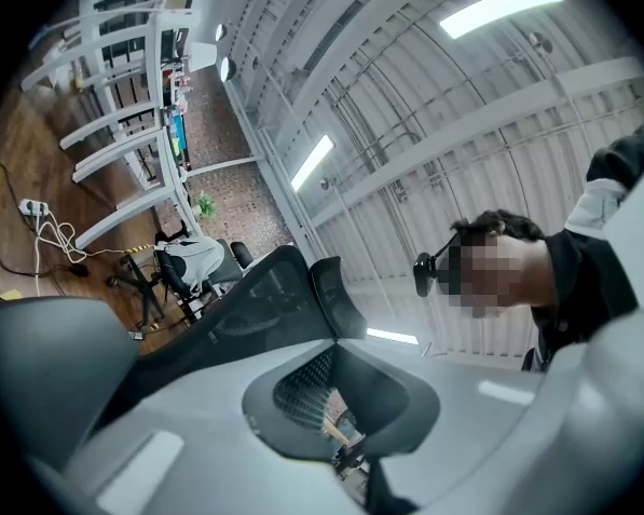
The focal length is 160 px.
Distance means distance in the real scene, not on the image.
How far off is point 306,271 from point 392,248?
7.042ft

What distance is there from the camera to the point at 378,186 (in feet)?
5.645

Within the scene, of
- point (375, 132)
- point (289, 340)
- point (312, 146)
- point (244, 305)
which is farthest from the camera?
point (312, 146)

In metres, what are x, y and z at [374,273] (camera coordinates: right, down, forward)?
(0.803, 0.250, 2.403)

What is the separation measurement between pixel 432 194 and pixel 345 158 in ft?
4.346

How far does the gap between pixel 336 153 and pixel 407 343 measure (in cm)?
308.3

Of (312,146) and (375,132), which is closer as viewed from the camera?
(375,132)

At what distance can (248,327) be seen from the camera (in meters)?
0.331

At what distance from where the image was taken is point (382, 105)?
4.649 feet

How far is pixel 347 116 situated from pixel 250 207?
7.318 feet

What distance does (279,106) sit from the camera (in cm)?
250.4

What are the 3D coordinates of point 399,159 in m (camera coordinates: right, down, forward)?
(0.770, -0.988, 1.384)

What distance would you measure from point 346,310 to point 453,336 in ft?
8.907

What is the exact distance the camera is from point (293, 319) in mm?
427

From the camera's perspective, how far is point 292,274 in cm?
44.2

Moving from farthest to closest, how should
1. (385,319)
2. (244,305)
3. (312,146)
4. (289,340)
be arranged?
(385,319), (312,146), (289,340), (244,305)

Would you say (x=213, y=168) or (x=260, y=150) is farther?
(x=260, y=150)

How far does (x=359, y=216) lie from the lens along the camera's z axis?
250.5cm

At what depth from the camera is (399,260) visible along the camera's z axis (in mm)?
2303

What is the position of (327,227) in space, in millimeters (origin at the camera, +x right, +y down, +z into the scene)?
(105, -598, 3188)

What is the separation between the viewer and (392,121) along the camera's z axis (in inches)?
57.33

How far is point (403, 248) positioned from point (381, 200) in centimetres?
75.9
